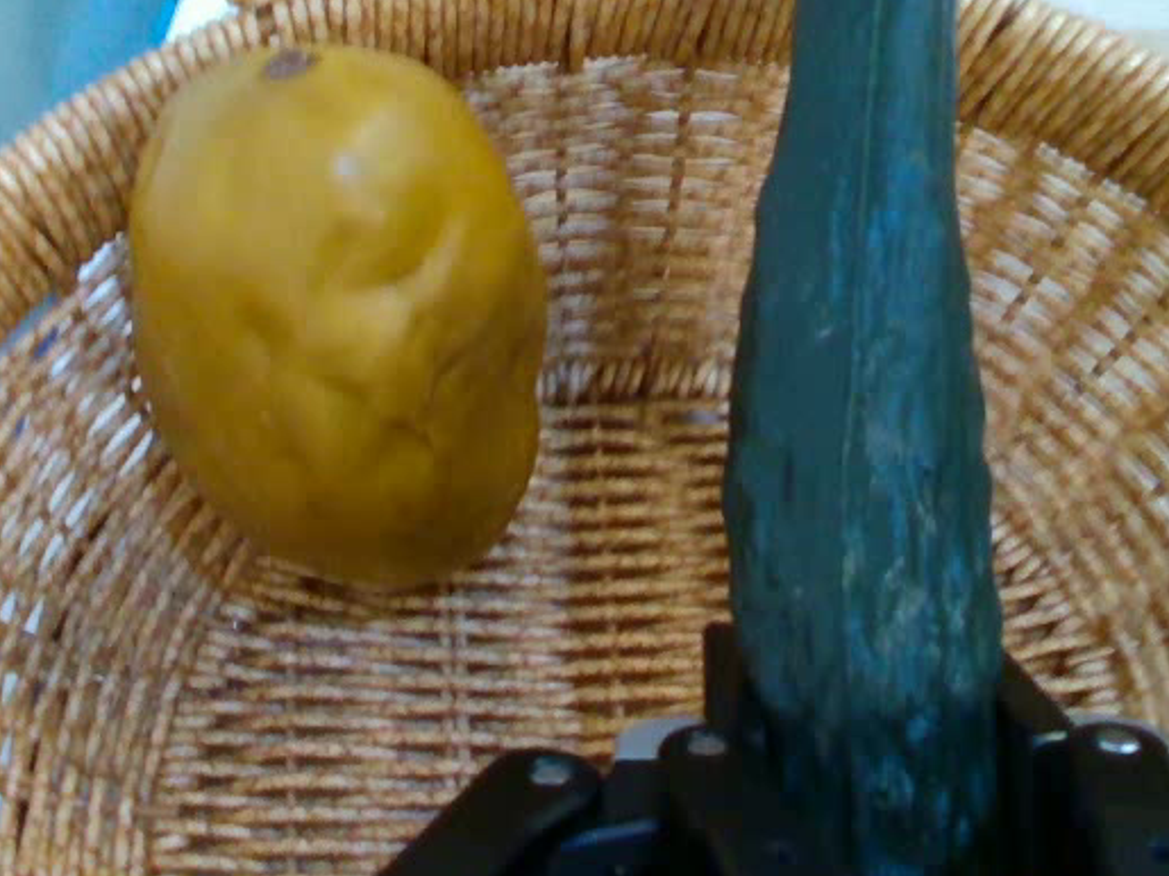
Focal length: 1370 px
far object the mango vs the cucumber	mango
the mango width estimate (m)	0.062
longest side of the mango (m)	0.087
